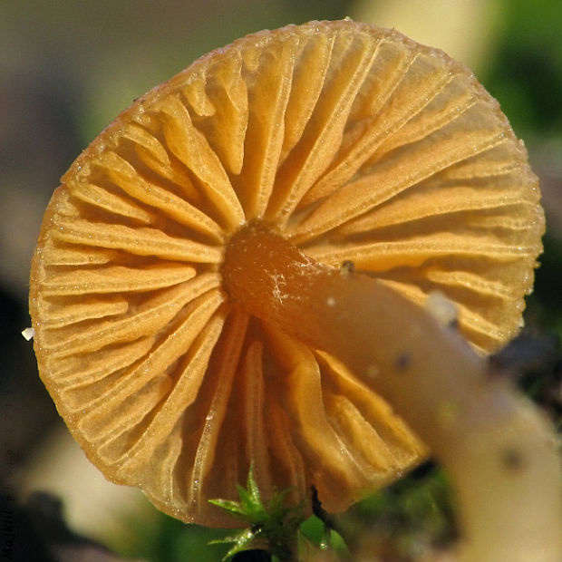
Q1. what depth is point (537, 473) at
I need it in m.
A1. Approx. 0.020 metres

Q2. Estimate the camera's range to the orange mushroom cap seen at (305, 183). I need it in m.
A2. Approx. 0.024 metres

Q3. please estimate depth for point (458, 133)
I need it in m.
A3. Approx. 0.024 metres

Q4. Find the depth of point (513, 349). I need it in m.
A4. Approx. 0.021 metres

Q5. In three-dimensional space, how far apart are the orange mushroom cap seen at (305, 183) and point (537, 473)? I need it in m.
A5. Approx. 0.008 metres

Q6. How far into the scene is point (59, 276), counting from the camera? I need it in m.
A6. Approx. 0.022 metres

Q7. what is distance between point (513, 349) and point (458, 133)
I need it in m.
A7. Approx. 0.006 metres

